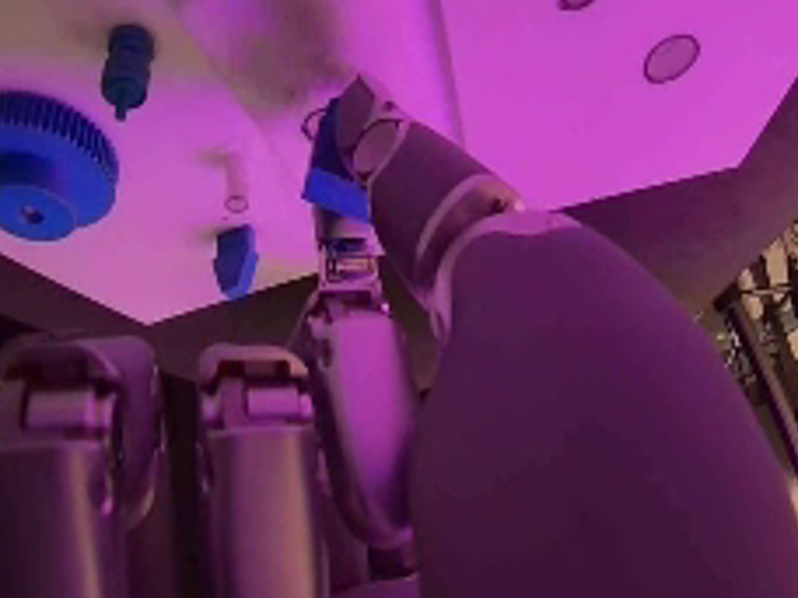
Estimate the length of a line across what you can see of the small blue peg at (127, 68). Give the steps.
True span ≈ 2.2 cm
Endpoints: (118, 116), (135, 27)
Apparent span = √((135 - 118)² + (116 - 27)²) = 91 px
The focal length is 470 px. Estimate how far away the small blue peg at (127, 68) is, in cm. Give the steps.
Distance = focal length × true span / apparent span = 470 × 2.2 / 91 = 11.4 cm
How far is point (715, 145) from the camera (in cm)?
21.2
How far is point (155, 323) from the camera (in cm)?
29.8
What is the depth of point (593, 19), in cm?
13.0
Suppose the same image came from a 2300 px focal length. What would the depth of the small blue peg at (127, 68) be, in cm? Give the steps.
Distance = focal length × true span / apparent span = 2300 × 2.2 / 91 = 55.6 cm
